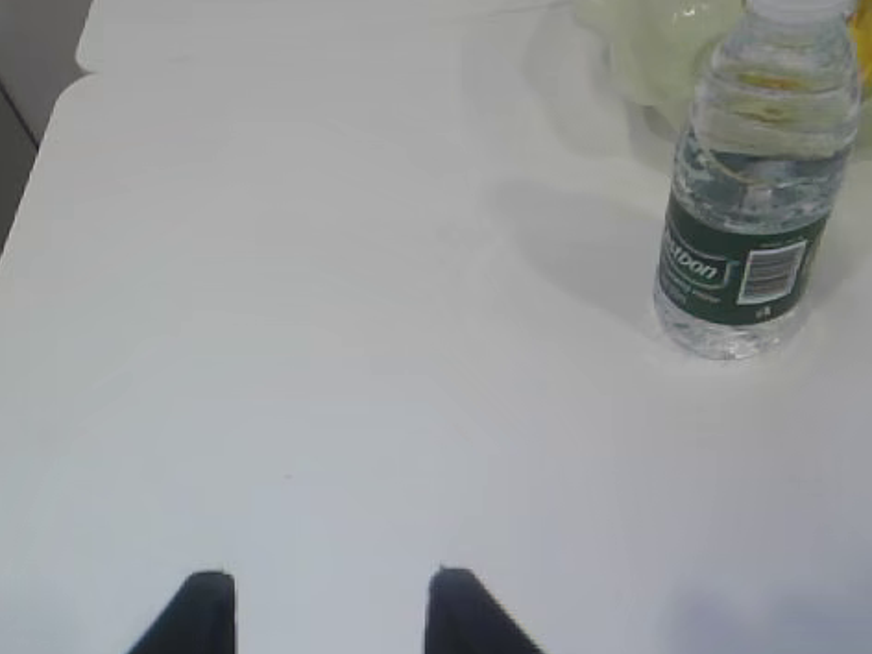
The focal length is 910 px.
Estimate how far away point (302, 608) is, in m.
0.381
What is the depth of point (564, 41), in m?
0.551
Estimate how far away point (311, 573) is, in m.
0.389
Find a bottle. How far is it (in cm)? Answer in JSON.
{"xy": [754, 189], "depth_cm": 32.8}
